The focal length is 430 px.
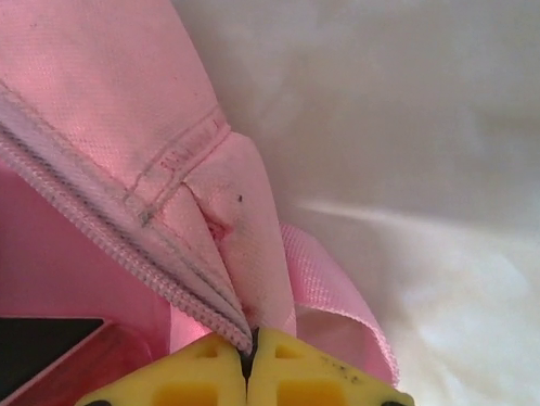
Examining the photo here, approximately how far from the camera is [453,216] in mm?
123

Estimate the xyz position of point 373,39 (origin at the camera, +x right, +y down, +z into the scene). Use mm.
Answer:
(29, -46, 121)

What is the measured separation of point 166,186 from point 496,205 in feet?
0.296

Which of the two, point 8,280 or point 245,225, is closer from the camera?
point 245,225

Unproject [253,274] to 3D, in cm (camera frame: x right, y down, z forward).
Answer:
(-0.4, 1.6, 9.4)

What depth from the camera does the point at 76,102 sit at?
0.249 feet

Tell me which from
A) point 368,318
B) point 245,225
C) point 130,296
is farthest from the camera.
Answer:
point 130,296

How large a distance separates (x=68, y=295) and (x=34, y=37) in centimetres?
9.7

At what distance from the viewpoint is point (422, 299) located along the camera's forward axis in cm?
12.8

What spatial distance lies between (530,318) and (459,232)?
3.0 cm

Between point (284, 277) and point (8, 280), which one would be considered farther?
point (8, 280)

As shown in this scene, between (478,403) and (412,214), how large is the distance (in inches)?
2.32

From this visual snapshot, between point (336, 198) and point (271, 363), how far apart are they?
0.065m

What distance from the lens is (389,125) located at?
0.405 ft

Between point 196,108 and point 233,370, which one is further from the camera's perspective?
point 196,108

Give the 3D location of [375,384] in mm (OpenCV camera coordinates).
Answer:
(17, 29, 69)

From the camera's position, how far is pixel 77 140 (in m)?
0.075

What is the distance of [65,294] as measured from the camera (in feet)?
0.473

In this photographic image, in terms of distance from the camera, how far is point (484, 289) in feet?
0.405

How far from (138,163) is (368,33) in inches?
3.08

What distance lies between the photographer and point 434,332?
0.422 ft

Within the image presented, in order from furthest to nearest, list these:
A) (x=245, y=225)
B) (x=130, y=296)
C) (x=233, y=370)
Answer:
(x=130, y=296), (x=245, y=225), (x=233, y=370)

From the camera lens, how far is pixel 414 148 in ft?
0.402
